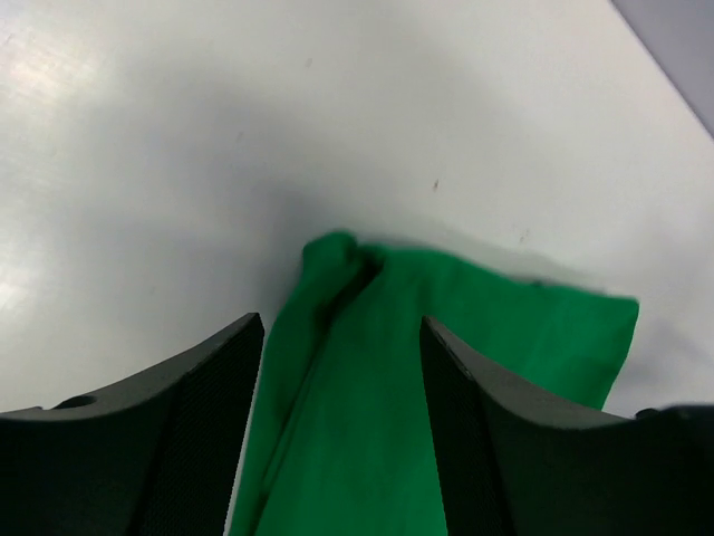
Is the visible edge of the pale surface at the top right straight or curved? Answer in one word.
Straight
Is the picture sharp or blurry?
Somewhat blurry
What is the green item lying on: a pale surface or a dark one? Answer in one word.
Pale
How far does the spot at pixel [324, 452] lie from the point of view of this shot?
~24.7 cm
